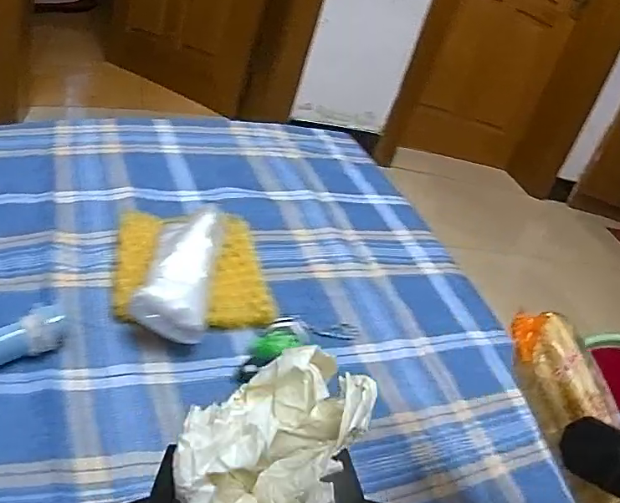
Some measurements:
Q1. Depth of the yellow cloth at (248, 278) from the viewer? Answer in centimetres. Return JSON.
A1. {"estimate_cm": 27.9}

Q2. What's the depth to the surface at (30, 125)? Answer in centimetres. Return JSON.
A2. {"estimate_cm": 37.9}

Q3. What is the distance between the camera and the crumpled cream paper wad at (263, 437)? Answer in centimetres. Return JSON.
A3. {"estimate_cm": 9.8}

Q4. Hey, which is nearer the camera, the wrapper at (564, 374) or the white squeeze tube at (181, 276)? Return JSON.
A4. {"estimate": "wrapper"}

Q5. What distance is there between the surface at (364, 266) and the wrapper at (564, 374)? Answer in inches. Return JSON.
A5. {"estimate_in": 7.7}

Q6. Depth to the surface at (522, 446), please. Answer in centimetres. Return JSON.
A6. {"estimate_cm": 25.5}

